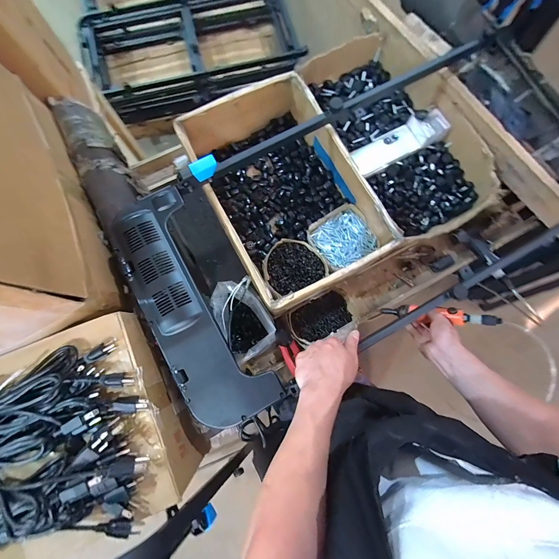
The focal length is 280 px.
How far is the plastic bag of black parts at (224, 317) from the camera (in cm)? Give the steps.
Opposite edges: (223, 281), (260, 355)
Real span ≈ 19.7 cm
Span in pixels = √((260 - 223)² + (355 - 281)²) = 83 px
Distance from the camera = focal length · real span / span in pixels = 280 · 19.7 / 83 = 66.5 cm
